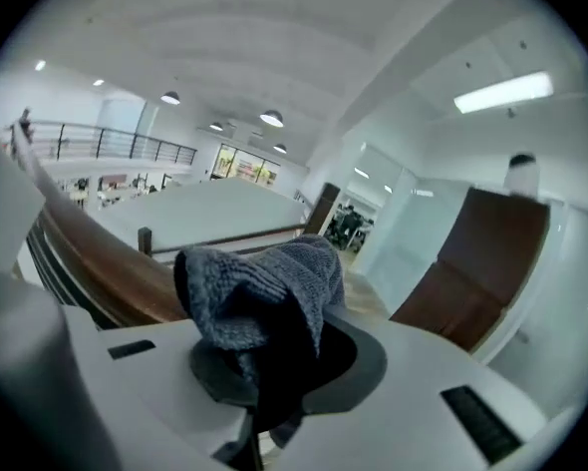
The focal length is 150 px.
range to the grey cloth located at (261, 277) (centimeters)	6.8
the grey cloth located at (261, 277) distance from the point at (212, 298) (centimeters)	2.3
shallower of the point at (272, 303) and the point at (306, 261)	point at (272, 303)
the point at (212, 298) range from camera (centimeters)	5.5
the point at (283, 296) depth (centimeters)	6.8
lens-to-point at (235, 274) distance (centimeters)	6.2
distance camera to the point at (279, 235) (centimeters)	157.9
